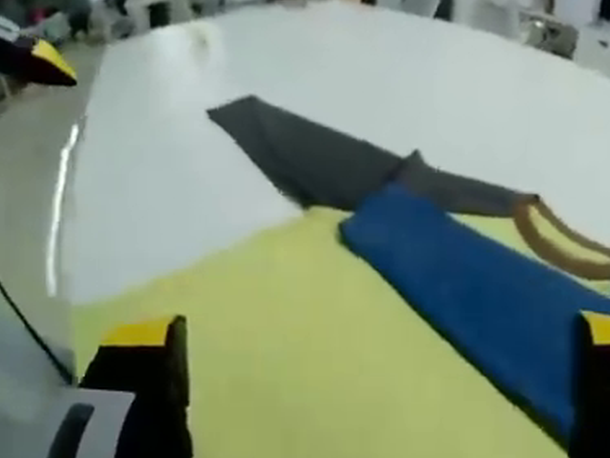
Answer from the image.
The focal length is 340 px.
Based on this photo, what's the distance between the spot at column 581, row 220 and the spot at column 297, row 72? [cm]

That's roughly 55.7 centimetres.

Range to the garment at column 501, row 289? [cm]

About 23.0 centimetres.

Looking at this photo, what's the depth of the spot at column 488, row 382? [cm]

Depth: 18.4 centimetres.

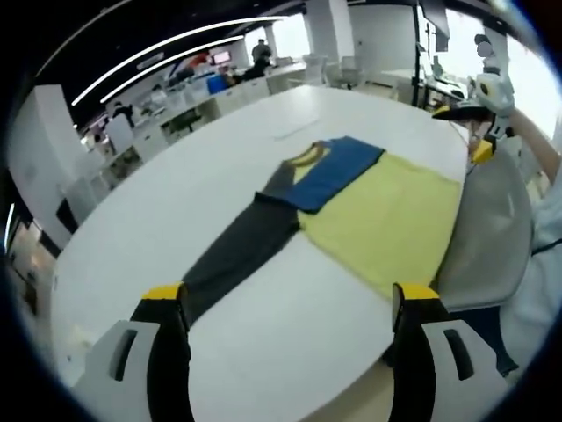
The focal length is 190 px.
Based on this photo, what's the distance between the spot at column 293, row 83 and the spot at column 368, row 302? [cm]

That's roughly 259.5 centimetres.

Range to the spot at column 293, row 83? [cm]

About 210.7 centimetres.

Looking at this photo, what's the depth of the spot at column 340, row 359? [cm]

Depth: 18.1 centimetres.

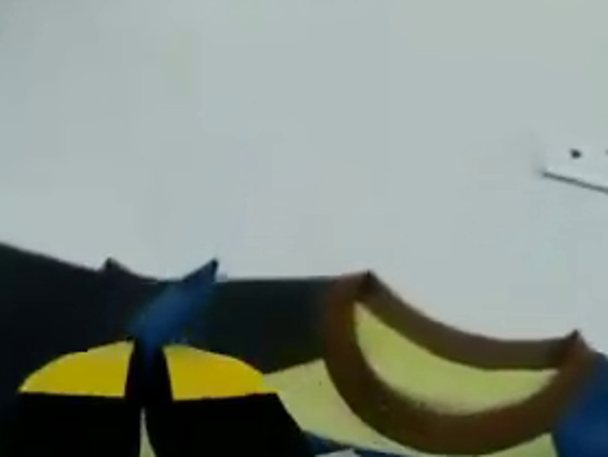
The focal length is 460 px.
Based on this photo, what's the distance between the brown collar at column 453, row 383 and the spot at column 117, row 169? [cm]

That's roughly 28.1 centimetres.

Range to the brown collar at column 453, row 383? [cm]

About 19.7 centimetres.

Looking at this photo, what's the depth of the spot at column 460, row 370? [cm]

Depth: 20.1 centimetres.

